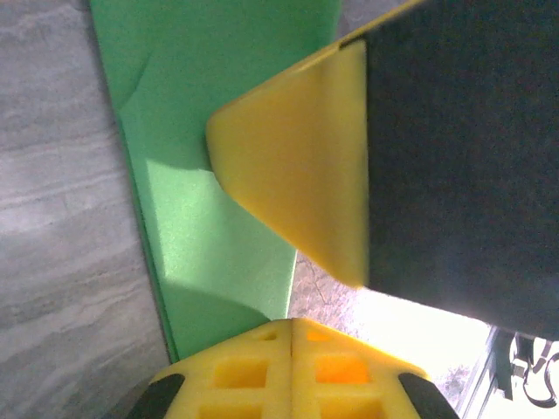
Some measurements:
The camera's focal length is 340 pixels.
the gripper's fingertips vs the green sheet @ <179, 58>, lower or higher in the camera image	lower
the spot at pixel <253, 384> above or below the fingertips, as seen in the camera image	below
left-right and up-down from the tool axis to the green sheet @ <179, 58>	left by 0.9 in and up by 2.7 in
